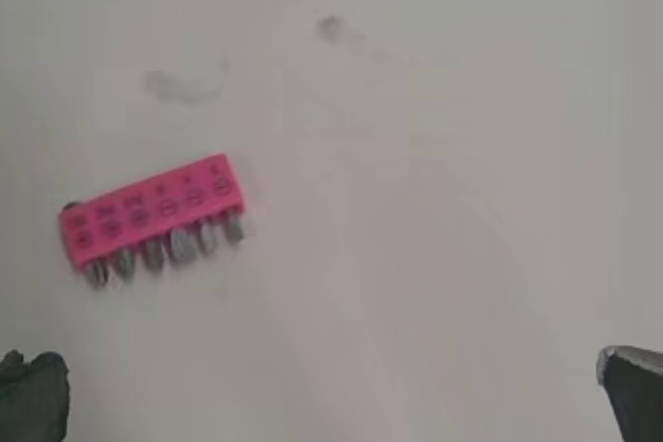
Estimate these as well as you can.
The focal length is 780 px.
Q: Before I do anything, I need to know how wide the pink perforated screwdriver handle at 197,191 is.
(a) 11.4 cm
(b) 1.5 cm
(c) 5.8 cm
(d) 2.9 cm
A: (b) 1.5 cm
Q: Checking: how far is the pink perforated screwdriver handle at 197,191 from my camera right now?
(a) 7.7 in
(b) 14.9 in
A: (a) 7.7 in
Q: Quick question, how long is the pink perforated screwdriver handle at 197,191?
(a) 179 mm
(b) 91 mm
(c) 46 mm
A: (c) 46 mm
